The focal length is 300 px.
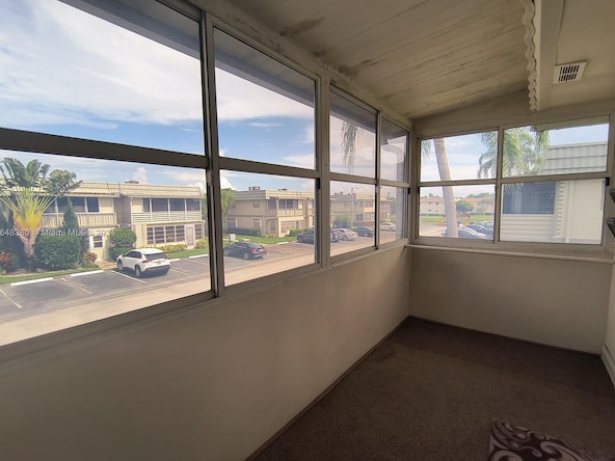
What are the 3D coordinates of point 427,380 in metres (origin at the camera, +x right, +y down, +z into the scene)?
(1.02, 1.27, 2.47)

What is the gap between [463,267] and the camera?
341 cm

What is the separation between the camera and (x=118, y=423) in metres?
1.20

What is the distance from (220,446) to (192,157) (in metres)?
1.51

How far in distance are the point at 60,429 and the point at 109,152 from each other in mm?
1001

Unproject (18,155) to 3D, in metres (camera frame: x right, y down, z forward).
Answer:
(-0.92, -0.24, 0.97)

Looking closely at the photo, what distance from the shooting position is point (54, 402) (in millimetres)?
1032

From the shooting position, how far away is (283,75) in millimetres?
1924

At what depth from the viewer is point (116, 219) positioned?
119 cm

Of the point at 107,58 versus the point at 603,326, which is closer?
the point at 107,58

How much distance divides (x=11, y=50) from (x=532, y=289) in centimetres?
406

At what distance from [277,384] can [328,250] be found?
99 cm

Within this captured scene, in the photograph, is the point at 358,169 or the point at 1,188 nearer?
the point at 1,188

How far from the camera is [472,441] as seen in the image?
183cm

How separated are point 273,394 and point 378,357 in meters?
1.35

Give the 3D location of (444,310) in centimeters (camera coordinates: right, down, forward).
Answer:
(167, 99, 357)

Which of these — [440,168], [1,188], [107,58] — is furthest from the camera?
[440,168]

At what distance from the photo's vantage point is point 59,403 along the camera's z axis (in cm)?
104

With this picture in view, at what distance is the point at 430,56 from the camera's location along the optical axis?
2.13 meters

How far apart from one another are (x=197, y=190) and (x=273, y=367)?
3.85ft

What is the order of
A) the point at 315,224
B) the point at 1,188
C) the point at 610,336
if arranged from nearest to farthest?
1. the point at 1,188
2. the point at 315,224
3. the point at 610,336

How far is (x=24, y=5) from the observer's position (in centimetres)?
99

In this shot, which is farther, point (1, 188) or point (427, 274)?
point (427, 274)
